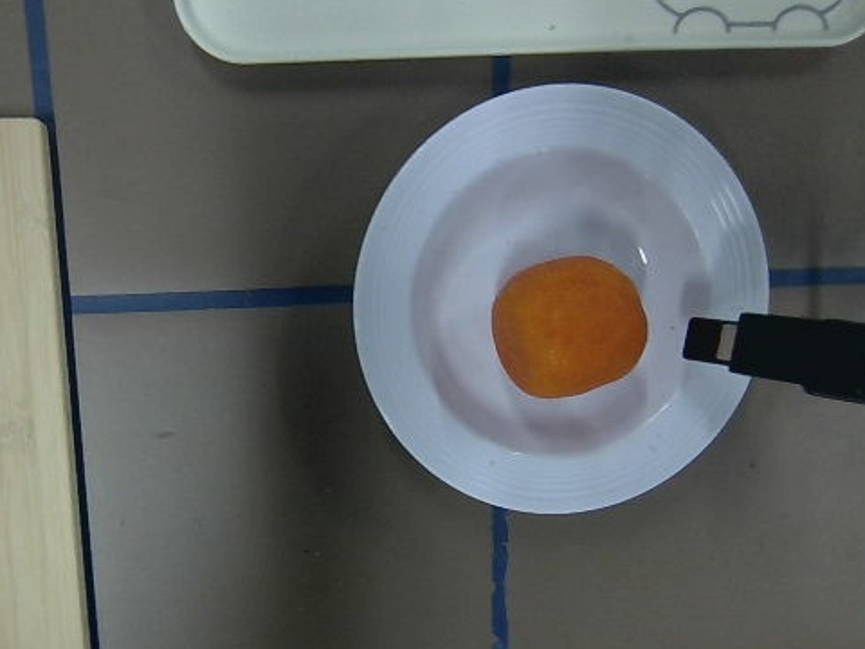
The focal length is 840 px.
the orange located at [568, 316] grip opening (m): 0.07
